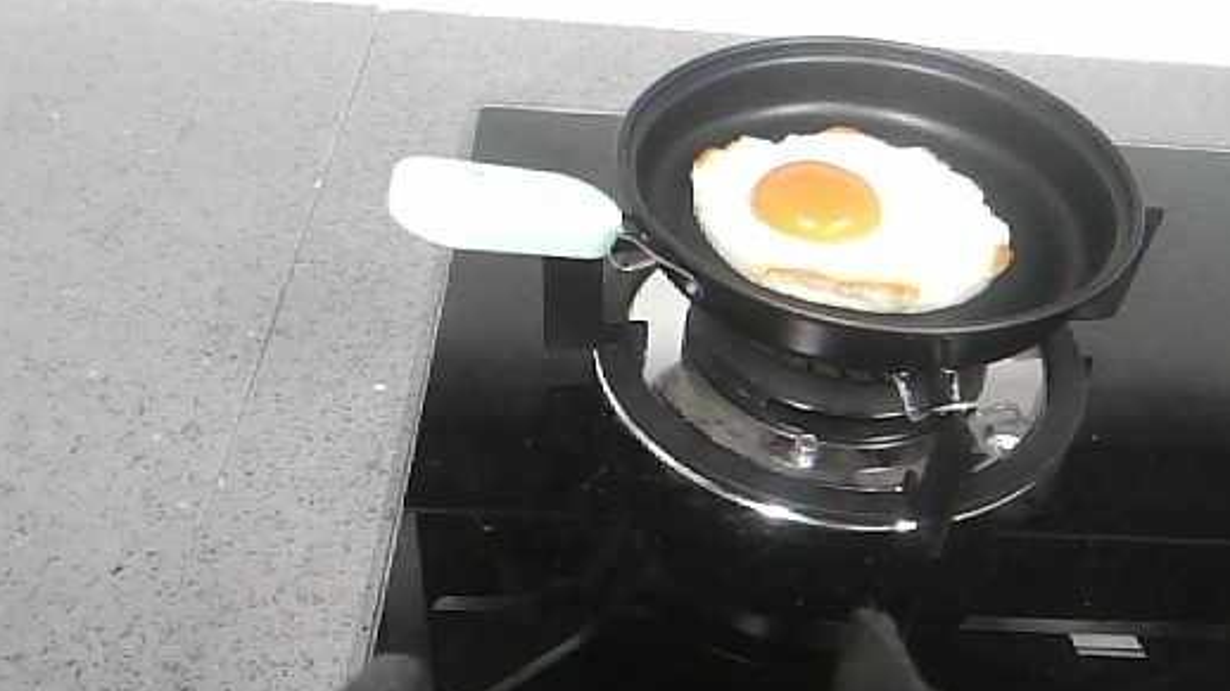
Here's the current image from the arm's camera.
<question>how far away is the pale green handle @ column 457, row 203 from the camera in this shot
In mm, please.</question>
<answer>293</answer>
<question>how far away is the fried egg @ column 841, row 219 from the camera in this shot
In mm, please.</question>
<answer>368</answer>
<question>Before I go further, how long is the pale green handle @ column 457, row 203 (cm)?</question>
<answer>6.3</answer>
